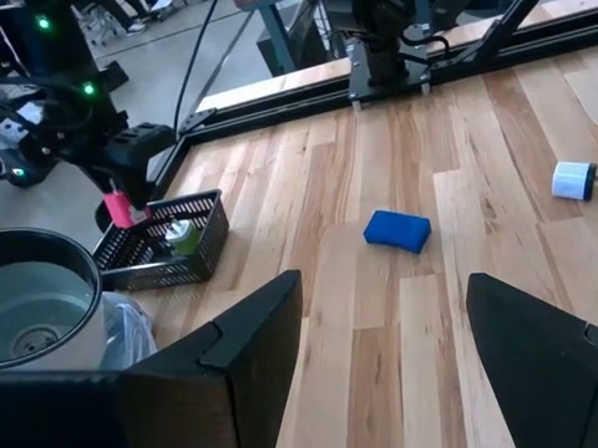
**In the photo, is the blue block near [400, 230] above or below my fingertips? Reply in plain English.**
The blue block near [400, 230] appears above the fingertips in the photo.

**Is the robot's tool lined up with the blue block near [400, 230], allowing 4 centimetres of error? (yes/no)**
no

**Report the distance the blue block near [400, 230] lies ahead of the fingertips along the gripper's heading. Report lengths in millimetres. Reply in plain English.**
For the fingertips to be even with the blue block near [400, 230], the arm must advance 284 millimetres.

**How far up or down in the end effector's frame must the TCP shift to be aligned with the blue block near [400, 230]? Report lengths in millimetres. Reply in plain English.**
The TCP, moving up or down in the tool frame to center on the blue block near [400, 230], needs to go 86 millimetres down.

